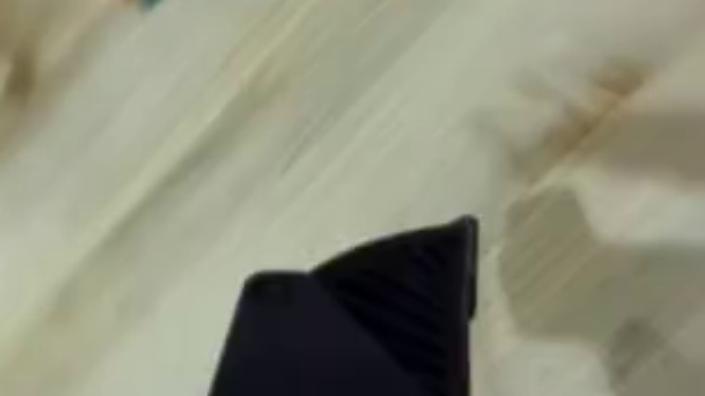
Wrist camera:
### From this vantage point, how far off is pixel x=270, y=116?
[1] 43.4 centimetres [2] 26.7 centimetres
[1]

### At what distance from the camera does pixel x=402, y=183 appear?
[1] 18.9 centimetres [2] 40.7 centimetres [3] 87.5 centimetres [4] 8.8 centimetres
[2]

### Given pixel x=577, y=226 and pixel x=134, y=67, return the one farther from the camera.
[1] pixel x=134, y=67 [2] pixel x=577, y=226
[1]

